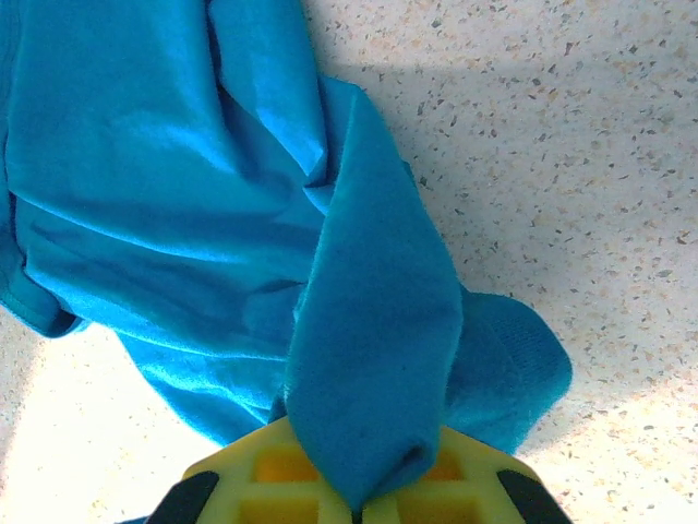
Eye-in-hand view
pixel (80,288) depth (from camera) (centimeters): 22.5
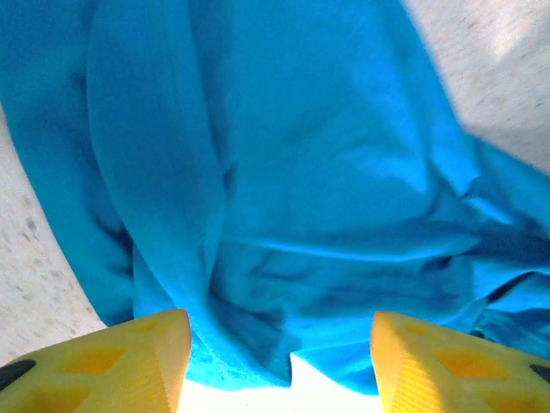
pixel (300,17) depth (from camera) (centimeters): 20.0
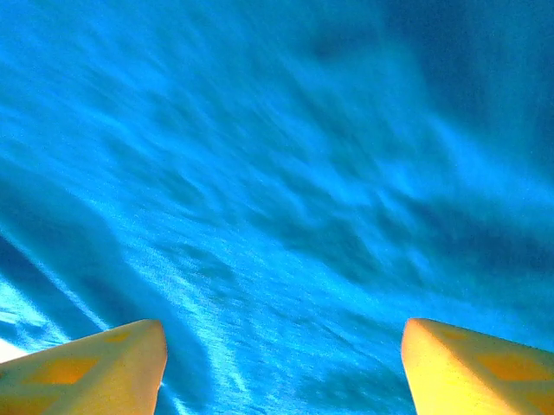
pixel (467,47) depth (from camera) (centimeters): 8.2
